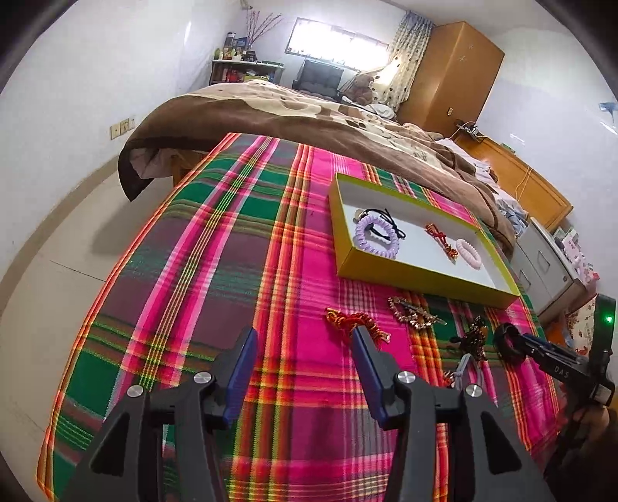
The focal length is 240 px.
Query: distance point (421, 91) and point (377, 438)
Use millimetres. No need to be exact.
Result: 2863 millimeters
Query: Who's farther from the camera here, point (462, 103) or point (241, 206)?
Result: point (462, 103)
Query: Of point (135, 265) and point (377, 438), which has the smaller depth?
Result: point (377, 438)
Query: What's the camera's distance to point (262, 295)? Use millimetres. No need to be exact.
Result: 171 millimeters
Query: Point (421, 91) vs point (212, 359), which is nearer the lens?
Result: point (212, 359)
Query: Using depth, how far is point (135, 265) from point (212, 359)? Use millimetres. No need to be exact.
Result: 98 millimeters
